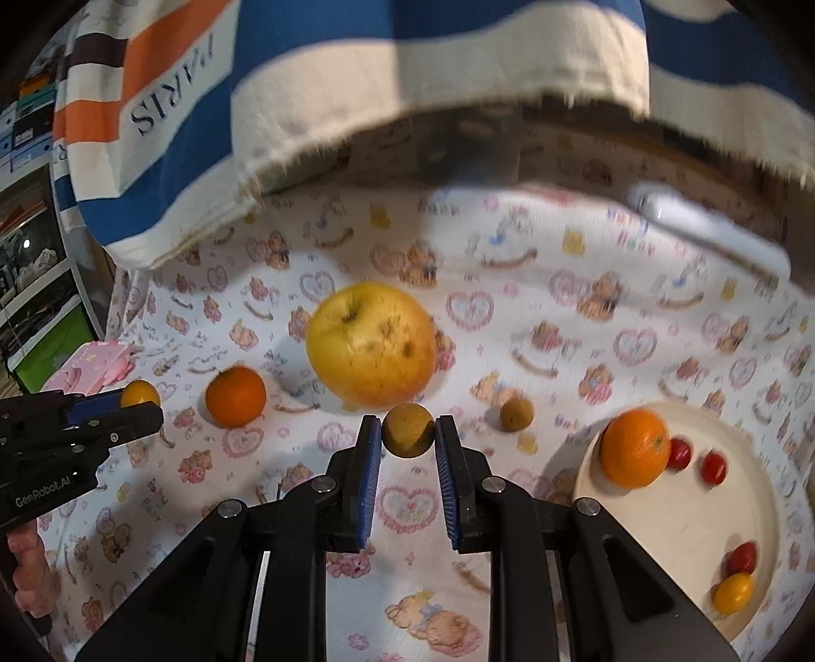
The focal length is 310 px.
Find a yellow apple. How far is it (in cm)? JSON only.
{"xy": [369, 338], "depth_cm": 18.1}
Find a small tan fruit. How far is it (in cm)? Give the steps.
Pixel: (408, 431)
Edge pixels: (408, 403), (408, 458)
Size in the image = 458 − 403 = 55 px
True size ≈ 2.1 cm
Depth = focal length × true size / size in the image = 310 × 2.1 / 55 = 11.8 cm
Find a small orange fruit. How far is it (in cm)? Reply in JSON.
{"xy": [635, 444], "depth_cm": 13.5}
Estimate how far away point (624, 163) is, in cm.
20.9
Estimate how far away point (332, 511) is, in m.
0.07
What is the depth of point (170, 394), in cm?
24.1
